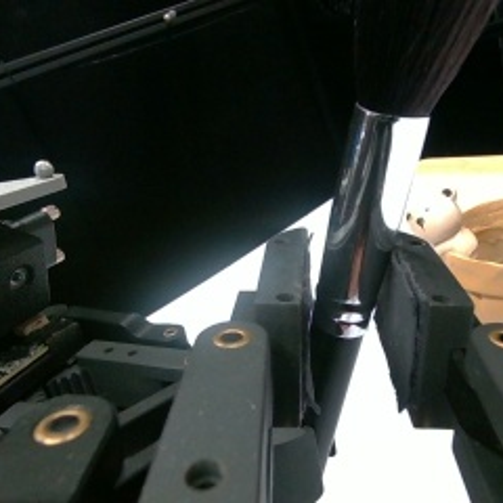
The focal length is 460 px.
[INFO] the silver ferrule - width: 1.2 cm
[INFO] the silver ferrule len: 4.3 cm
